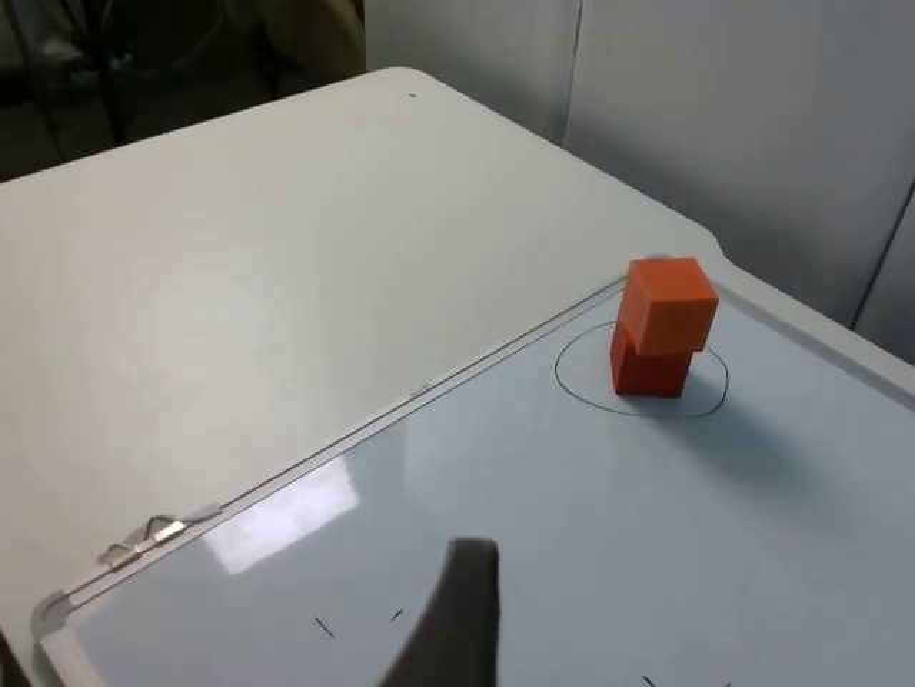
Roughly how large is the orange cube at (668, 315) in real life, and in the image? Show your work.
True span ≈ 6.8 cm
Edge pixels: (668, 259), (668, 354)
Apparent span = 354 - 259 = 95 px
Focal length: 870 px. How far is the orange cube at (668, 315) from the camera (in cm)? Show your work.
Depth = focal length × true span / apparent span = 870 × 6.8 / 95 = 62.3 cm
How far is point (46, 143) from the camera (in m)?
2.52
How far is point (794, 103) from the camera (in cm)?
78.8
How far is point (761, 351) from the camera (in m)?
0.72
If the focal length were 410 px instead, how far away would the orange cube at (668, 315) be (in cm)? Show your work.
Depth = focal length × true span / apparent span = 410 × 6.8 / 95 = 29.3 cm
